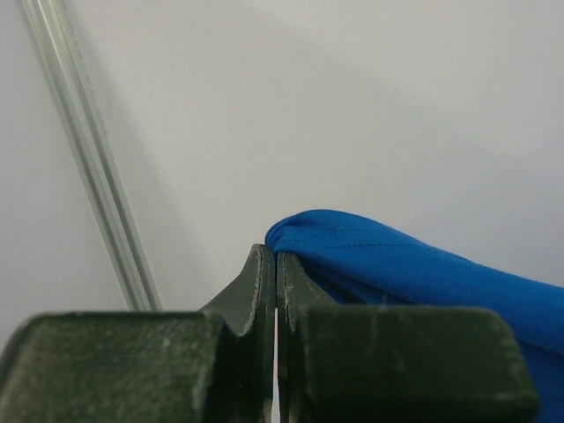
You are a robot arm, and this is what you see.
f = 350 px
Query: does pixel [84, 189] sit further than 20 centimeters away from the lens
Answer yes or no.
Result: yes
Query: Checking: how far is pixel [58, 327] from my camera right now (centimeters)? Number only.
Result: 3.3
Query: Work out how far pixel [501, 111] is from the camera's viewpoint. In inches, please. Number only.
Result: 10.9
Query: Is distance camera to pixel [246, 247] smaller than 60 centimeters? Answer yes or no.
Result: yes
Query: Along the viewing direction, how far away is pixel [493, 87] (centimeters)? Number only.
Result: 27.3
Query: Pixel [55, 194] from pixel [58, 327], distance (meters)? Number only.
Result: 0.423
